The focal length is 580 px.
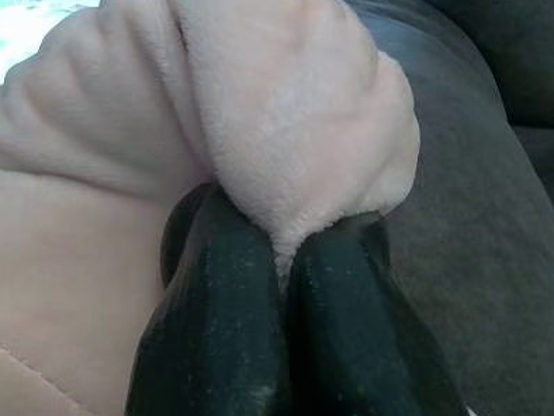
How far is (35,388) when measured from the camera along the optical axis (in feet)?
0.31

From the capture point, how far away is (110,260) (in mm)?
106

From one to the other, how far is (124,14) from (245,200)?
0.05 m

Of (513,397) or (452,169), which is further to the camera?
(452,169)

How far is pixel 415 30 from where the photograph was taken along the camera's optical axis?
553 millimetres

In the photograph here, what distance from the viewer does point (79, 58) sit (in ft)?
0.34

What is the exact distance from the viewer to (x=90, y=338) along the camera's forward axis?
0.329 ft

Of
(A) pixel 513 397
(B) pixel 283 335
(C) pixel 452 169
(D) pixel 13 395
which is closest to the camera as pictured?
(B) pixel 283 335

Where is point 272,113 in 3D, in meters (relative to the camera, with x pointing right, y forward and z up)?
(-0.001, 0.081, 0.014)

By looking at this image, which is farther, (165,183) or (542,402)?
(542,402)

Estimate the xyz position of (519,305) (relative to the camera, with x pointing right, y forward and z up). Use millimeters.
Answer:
(113, 281, -45)

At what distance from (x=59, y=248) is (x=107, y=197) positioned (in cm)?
1.3

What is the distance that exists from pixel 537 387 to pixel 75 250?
0.23m

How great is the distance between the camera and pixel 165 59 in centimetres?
9.6

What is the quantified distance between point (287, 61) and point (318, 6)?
19mm

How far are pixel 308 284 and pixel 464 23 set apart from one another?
67.4cm

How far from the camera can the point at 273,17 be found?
0.304 ft

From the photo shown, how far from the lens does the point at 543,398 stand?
266 mm

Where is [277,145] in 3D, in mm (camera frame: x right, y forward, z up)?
(0, 78, 9)

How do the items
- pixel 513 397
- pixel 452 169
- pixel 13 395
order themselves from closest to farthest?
pixel 13 395, pixel 513 397, pixel 452 169

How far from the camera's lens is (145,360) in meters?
0.06

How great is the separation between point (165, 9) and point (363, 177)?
4.8 centimetres
